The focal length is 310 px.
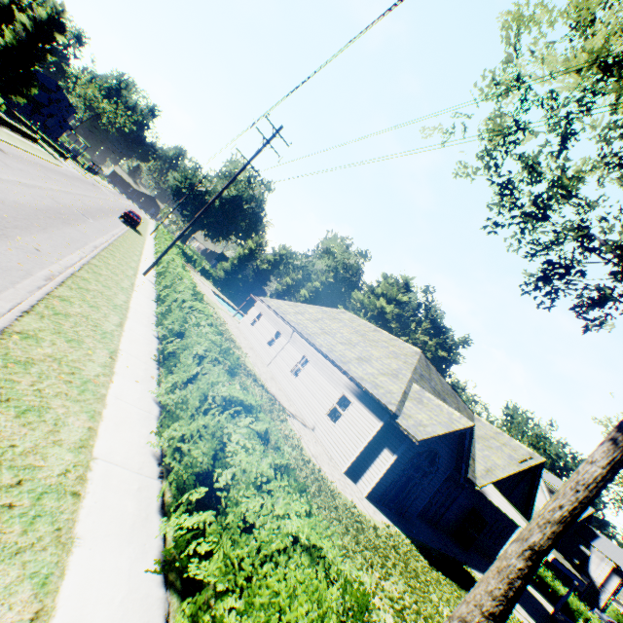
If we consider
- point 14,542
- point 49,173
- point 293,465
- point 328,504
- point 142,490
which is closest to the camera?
point 14,542

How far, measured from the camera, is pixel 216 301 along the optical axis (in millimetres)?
35344

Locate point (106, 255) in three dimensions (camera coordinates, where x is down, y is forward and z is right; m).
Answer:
(-2.73, 15.19, -9.99)

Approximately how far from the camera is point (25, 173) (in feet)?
59.4

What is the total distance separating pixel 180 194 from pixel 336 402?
64064 mm

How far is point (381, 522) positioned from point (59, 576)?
1147 centimetres

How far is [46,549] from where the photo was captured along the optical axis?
3.09 m

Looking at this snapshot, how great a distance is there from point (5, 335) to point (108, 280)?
741 centimetres

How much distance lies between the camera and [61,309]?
7434mm

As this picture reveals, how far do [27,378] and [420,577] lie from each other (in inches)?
469

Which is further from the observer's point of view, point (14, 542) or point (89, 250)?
point (89, 250)

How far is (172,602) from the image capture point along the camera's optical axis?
355 cm

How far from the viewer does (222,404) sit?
538cm

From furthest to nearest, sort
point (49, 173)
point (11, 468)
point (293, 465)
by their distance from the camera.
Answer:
point (49, 173) > point (293, 465) > point (11, 468)

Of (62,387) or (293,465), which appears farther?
(293,465)

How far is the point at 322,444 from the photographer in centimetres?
1526

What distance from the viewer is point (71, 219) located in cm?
1677

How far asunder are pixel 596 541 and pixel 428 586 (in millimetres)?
58491

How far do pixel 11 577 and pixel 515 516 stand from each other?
2211cm

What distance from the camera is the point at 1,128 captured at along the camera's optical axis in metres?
25.5

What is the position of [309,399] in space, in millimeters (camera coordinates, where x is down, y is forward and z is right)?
(5038, 17812, -139)

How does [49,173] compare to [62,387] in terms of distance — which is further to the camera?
[49,173]

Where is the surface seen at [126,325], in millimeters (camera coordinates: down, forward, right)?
(430, 9500, -5655)
